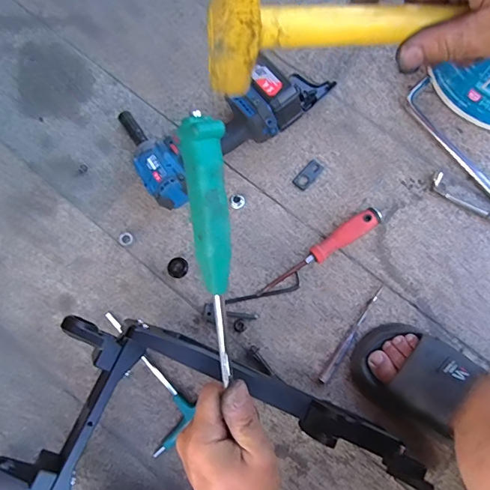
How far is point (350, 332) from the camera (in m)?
0.59
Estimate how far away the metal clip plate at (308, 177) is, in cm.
65.7
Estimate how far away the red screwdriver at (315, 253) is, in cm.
61.5
